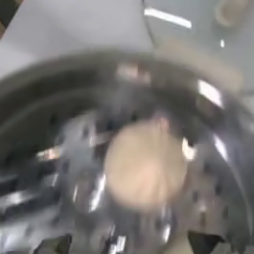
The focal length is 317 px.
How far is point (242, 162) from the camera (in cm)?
26.8
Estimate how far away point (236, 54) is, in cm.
47.2
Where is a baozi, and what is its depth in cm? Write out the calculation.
Location: (143, 167)
Edge pixels: (130, 125), (158, 209)
Size in pixels = √((158 - 130)² + (209 - 125)²) = 89 px
Actual size ≈ 7.7 cm
Depth = focal length · actual size / size in pixels = 317 · 7.7 / 89 = 27.4 cm
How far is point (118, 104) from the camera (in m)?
0.281
